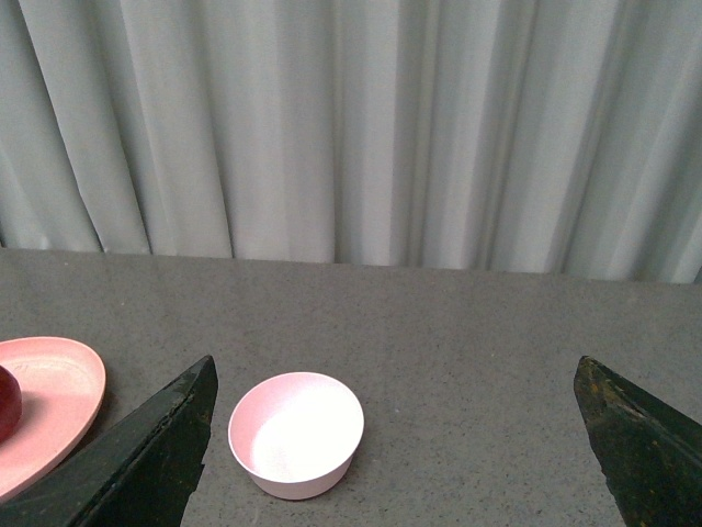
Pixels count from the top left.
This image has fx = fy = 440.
In the end effector's own frame, reaching the bowl located at (297, 434) takes a move of 2 in left, 12 in down and 9 in forward.
